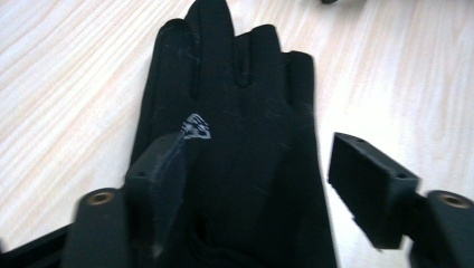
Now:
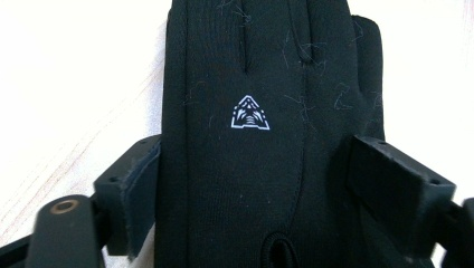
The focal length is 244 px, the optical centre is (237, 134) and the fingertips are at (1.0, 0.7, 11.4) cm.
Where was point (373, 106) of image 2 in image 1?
[304, 114]
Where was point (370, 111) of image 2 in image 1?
[301, 117]
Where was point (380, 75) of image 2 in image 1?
[311, 90]
